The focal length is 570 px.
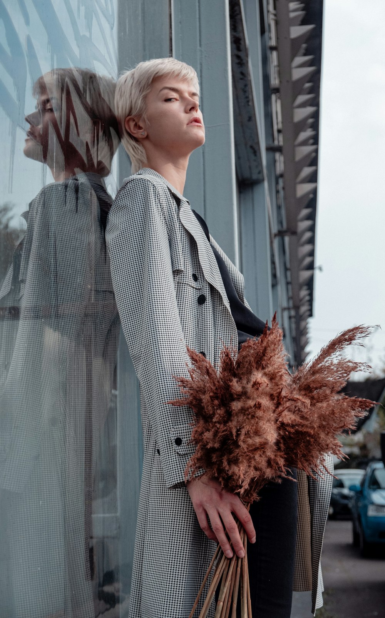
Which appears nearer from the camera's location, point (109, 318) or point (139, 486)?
point (109, 318)

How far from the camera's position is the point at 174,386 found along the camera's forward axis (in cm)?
129

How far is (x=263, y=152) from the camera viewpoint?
5.63 meters

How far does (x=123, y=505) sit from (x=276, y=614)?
0.65 meters

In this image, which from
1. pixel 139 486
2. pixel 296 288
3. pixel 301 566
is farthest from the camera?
pixel 296 288

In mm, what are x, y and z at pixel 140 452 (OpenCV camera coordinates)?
(-188, 523, 2088)

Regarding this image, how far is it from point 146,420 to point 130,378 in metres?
0.47

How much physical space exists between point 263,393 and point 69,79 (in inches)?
39.3

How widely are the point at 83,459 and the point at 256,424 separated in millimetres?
541

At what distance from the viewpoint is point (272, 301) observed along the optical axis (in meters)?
6.08

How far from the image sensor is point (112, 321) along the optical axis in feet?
5.74

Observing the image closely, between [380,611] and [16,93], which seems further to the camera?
[380,611]

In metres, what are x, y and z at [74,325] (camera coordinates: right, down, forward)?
(-0.30, 0.04, 1.45)

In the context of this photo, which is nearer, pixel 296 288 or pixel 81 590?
pixel 81 590

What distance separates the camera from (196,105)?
6.53 feet

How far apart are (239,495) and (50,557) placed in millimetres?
422

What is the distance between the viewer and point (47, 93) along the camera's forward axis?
51.9 inches

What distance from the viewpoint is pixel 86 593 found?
1.39 meters

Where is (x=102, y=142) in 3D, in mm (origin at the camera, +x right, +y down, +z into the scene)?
(-302, -559, 1923)

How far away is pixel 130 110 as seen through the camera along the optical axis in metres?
2.02

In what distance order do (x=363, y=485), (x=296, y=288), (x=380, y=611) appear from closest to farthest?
(x=380, y=611), (x=363, y=485), (x=296, y=288)

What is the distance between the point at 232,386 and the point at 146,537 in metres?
0.51

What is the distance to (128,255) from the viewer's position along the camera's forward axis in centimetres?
153
